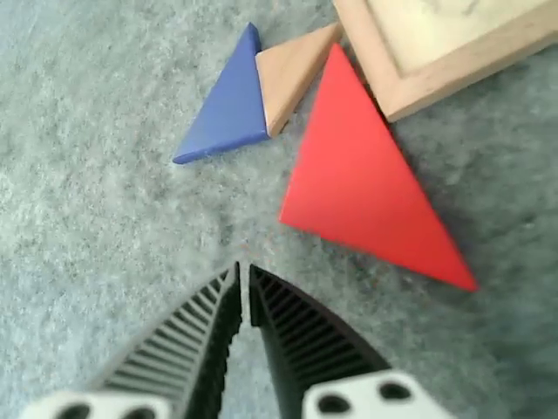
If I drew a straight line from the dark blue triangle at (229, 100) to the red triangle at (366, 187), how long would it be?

Best guess: 2.3 inches.

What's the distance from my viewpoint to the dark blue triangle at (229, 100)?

5.5 inches or so.

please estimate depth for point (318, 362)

Somewhere near 3.3 inches.

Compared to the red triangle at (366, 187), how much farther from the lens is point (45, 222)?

Point (45, 222) sits 2.4 inches further back.

